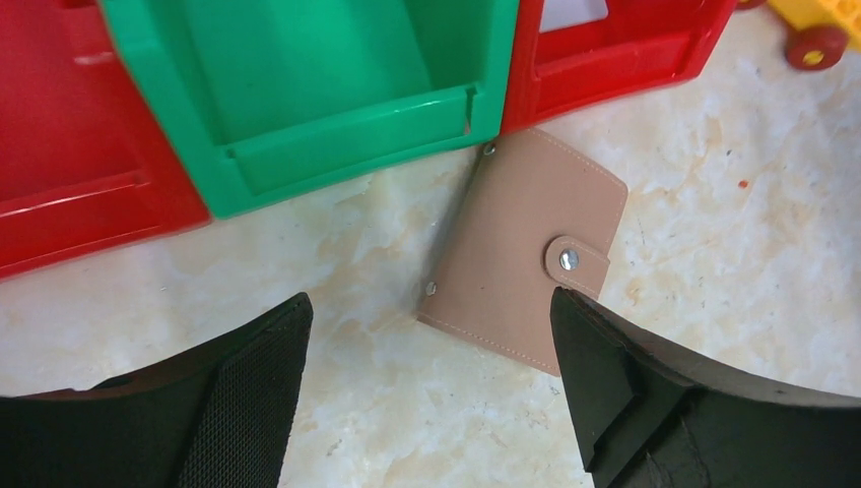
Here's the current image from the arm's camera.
What's the fingertip-to-target distance if the target is the yellow toy car @ [823, 20]?
=> 30.5cm
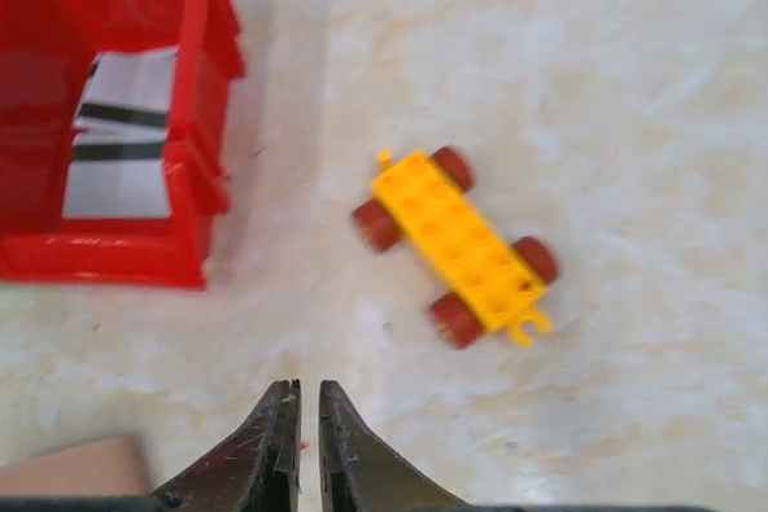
What's the fingertip-to-target distance if the target is the red bin @ [39, 39]?
=> 28.5cm
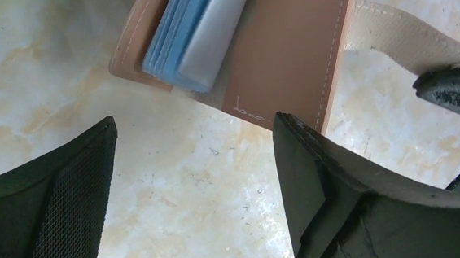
What's the fingertip-to-target distance if the target is the strap @ [385, 30]?
=> 8.5cm
